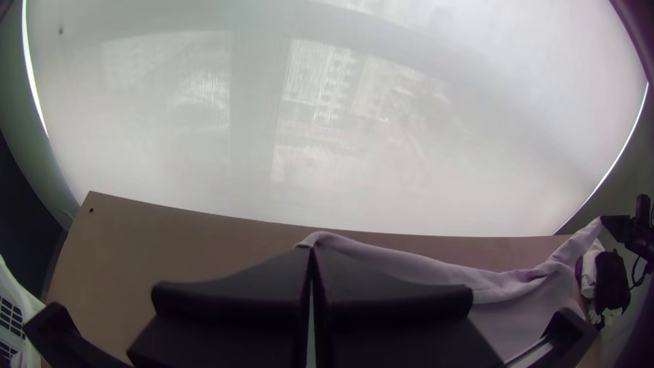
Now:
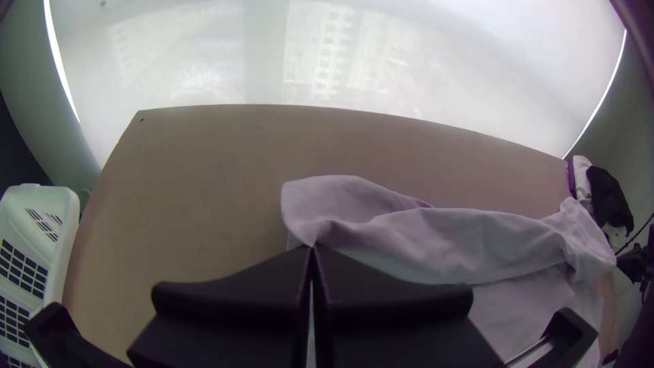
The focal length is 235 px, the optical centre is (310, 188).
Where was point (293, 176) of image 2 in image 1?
hidden
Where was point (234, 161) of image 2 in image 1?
hidden
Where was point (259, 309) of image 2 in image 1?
on the gripper
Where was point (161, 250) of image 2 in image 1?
out of view
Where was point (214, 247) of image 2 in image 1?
out of view
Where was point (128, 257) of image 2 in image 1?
out of view
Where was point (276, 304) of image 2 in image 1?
on the gripper
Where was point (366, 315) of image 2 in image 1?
on the gripper
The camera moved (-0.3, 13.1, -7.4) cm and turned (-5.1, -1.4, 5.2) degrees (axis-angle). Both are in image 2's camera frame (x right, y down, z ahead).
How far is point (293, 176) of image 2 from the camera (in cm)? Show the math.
In image 1: hidden, so can't triangulate
Depth by eye: about 23.3 cm
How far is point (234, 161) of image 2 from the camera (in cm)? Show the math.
In image 1: hidden, so can't triangulate
Depth by eye: about 23.6 cm
